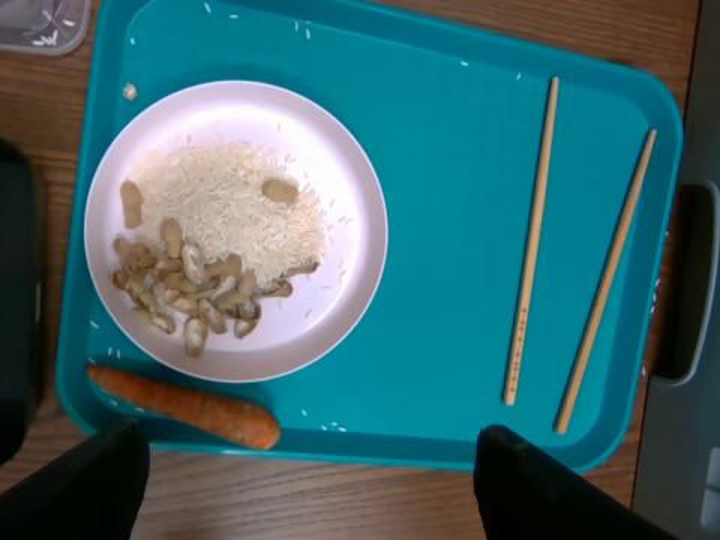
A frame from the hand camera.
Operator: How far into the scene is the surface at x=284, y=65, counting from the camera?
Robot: 31.3 cm
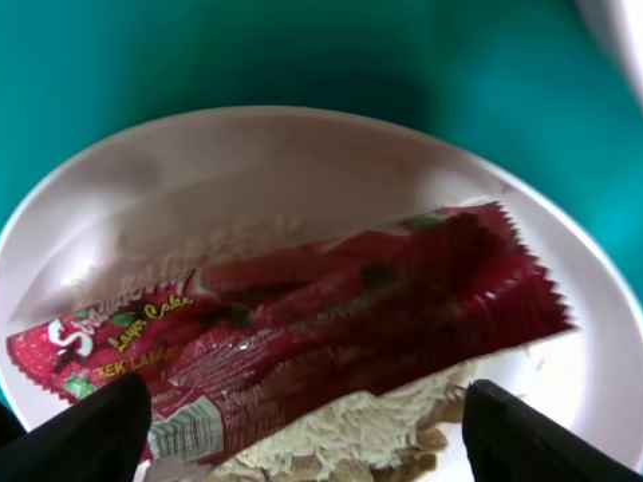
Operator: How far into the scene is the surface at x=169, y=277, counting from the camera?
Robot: 12.5 cm
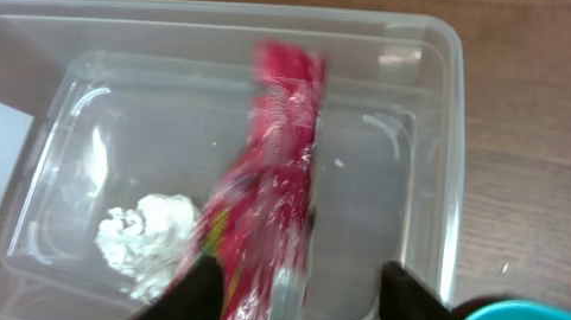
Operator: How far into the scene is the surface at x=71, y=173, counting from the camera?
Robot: 32.9 cm
